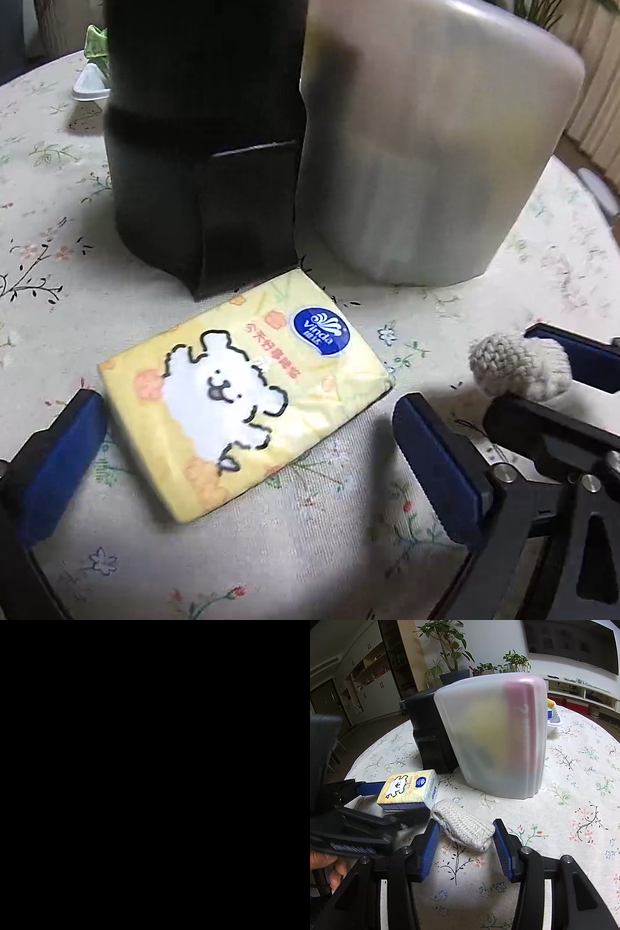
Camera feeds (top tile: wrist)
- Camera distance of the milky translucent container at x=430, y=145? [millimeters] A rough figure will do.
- Looks like 100 millimeters.
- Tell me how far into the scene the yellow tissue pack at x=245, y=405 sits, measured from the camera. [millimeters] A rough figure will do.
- It's roughly 92 millimeters from the lens.
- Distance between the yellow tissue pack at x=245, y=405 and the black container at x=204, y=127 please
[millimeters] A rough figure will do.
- Roughly 80 millimeters.
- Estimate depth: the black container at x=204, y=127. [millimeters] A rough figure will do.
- About 91 millimeters from the camera.
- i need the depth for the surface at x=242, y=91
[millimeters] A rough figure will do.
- Depth: 86 millimeters.
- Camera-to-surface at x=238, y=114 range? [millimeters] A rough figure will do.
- Roughly 91 millimeters from the viewpoint.
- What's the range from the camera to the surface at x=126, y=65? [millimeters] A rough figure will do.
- Close to 77 millimeters.
